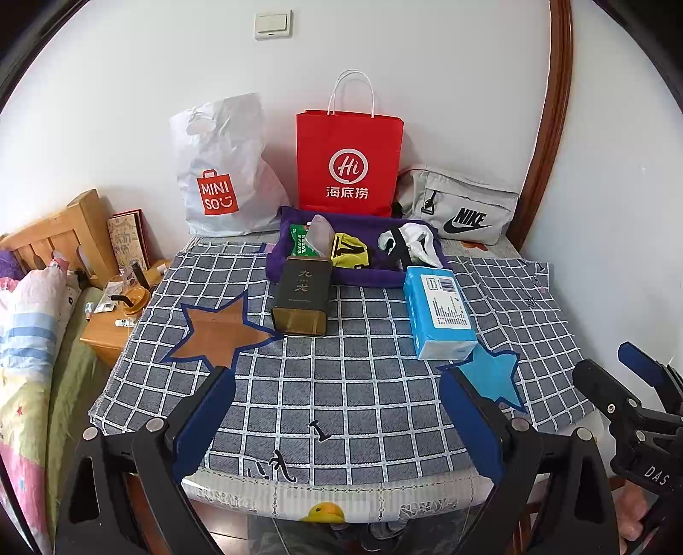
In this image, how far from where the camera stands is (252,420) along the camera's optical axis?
29.6 centimetres

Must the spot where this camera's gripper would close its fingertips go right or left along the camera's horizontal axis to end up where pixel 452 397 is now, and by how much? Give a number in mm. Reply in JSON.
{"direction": "right", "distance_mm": 49}

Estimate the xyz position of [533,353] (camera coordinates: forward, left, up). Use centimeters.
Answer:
(38.5, -37.0, -10.7)

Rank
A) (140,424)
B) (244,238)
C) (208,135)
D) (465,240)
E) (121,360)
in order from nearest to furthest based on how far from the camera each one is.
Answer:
(140,424) → (121,360) → (208,135) → (244,238) → (465,240)

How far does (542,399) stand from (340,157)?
0.612 meters

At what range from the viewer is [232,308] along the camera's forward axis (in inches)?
16.68

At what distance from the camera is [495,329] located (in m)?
0.416

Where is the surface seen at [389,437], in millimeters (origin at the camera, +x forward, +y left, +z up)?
(294, -65, -178)

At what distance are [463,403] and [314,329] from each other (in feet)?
1.025

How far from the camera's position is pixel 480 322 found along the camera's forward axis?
43.5cm

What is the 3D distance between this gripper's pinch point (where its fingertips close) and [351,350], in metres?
0.259

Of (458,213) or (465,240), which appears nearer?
(458,213)

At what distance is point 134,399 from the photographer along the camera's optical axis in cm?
27.5

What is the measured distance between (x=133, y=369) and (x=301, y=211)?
48.6 cm

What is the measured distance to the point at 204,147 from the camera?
15.41 inches

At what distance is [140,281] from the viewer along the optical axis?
63.9cm

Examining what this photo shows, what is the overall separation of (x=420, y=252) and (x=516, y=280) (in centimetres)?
28.7

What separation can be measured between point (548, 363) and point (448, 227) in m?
0.400

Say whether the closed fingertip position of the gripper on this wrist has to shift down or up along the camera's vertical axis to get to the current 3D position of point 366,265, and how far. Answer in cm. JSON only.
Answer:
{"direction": "up", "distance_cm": 9.3}

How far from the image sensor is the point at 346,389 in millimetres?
339

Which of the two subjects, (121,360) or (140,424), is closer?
(140,424)

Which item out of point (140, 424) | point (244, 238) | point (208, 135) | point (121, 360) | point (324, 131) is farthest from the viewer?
point (244, 238)

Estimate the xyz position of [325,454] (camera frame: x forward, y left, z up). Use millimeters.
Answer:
(273, 14, -187)

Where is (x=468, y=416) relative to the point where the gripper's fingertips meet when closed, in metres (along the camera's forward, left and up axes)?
(-0.049, -0.049, -0.010)

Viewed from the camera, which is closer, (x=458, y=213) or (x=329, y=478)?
(x=329, y=478)

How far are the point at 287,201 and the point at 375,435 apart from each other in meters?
0.530

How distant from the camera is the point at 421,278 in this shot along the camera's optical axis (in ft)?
1.381
